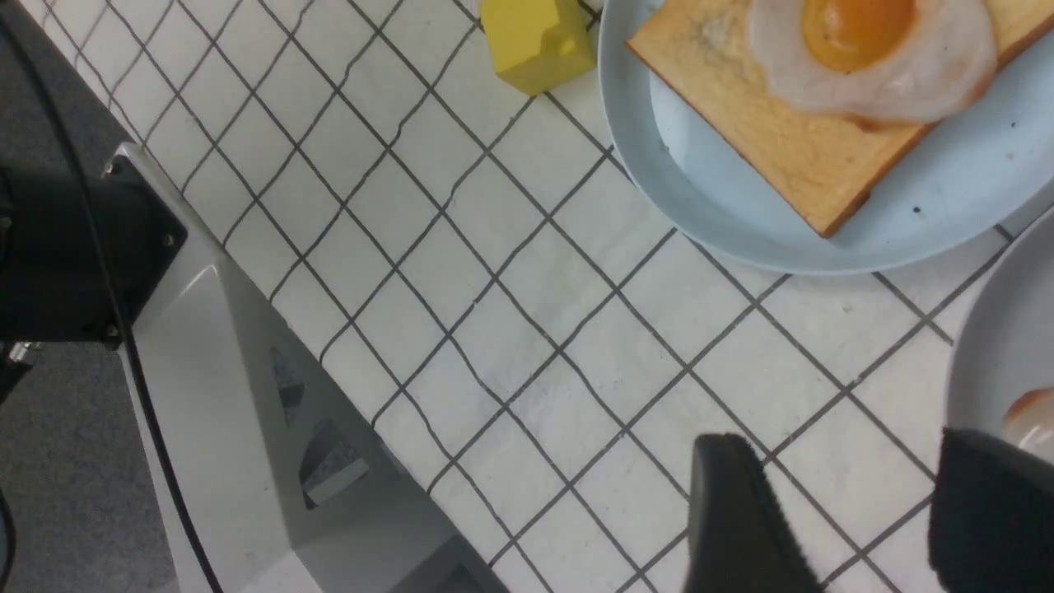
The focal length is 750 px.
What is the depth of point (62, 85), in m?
1.558
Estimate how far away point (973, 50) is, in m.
0.257
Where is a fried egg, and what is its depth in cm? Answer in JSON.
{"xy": [879, 60], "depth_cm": 27.4}
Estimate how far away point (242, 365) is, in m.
0.477
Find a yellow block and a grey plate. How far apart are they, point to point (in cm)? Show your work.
Yellow block: at (536, 27), depth ≈ 32.2 cm
Grey plate: at (1005, 347), depth ≈ 26.8 cm
Difference across the image ≈ 21.5 cm
Depth difference = 32.2 - 26.8 = 5.4 cm
Straight-line distance = √(difference across the image² + depth difference²) = √(21.5² + 5.4²) = 22.2 cm
